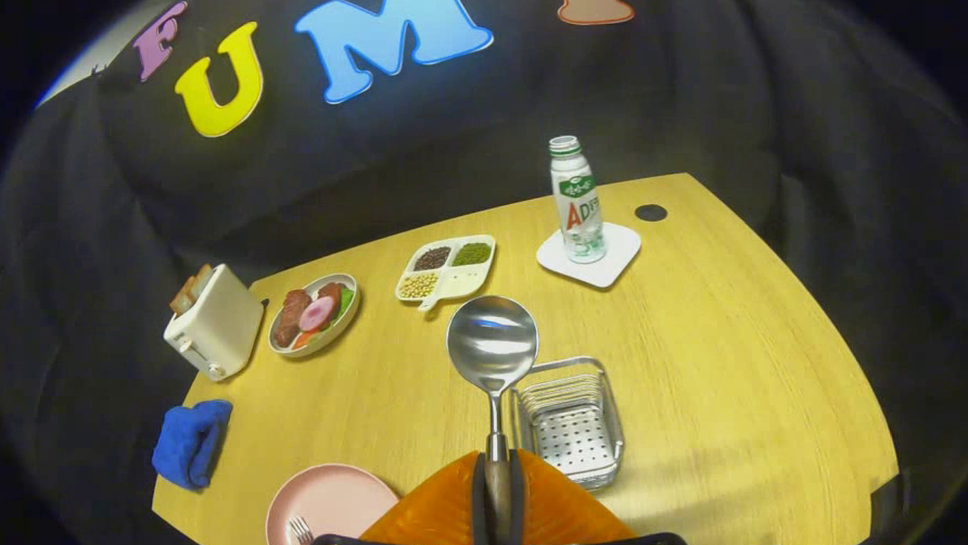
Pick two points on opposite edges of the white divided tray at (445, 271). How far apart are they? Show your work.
True span ≈ 17.8 cm
Edge pixels: (396, 289), (495, 252)
Span in pixels = √((495 − 396)² + (289 − 252)²) = 106 px
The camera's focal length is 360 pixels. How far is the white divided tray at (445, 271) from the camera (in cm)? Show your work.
Depth = focal length × true span ÷ span in pixels = 360 × 17.8 ÷ 106 = 60.5 cm
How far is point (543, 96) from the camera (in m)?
0.555
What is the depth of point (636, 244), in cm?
48.2
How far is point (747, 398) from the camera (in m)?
0.277
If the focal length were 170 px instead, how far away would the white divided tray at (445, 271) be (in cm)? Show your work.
Depth = focal length × true span ÷ span in pixels = 170 × 17.8 ÷ 106 = 28.5 cm
